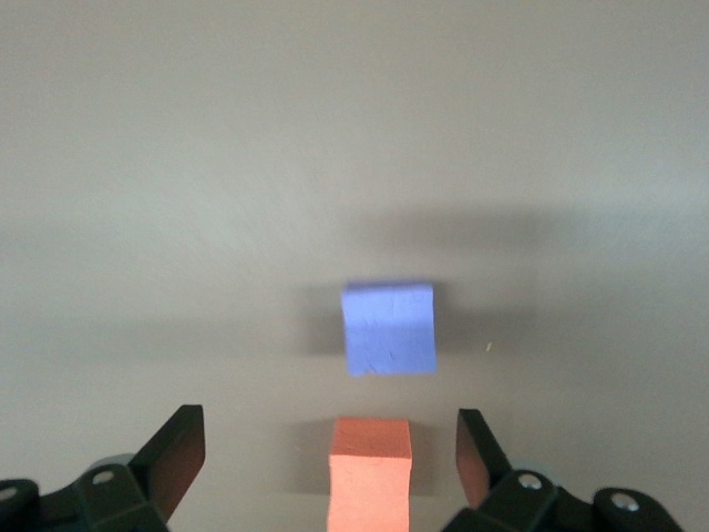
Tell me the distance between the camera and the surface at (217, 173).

~33.5 centimeters

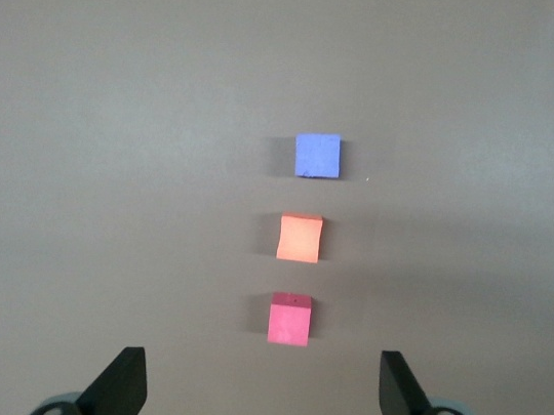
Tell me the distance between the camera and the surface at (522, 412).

~62.8 centimeters

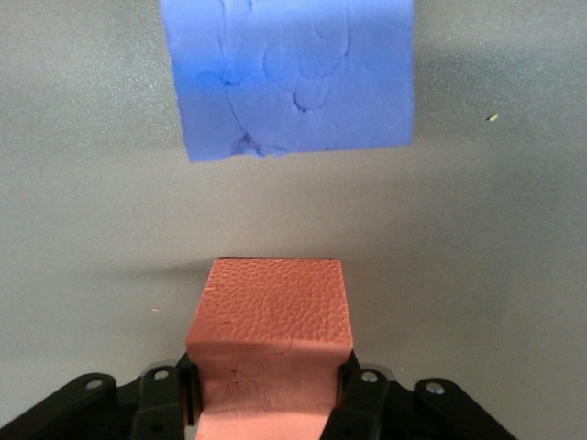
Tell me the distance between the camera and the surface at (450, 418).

~9.4 centimeters

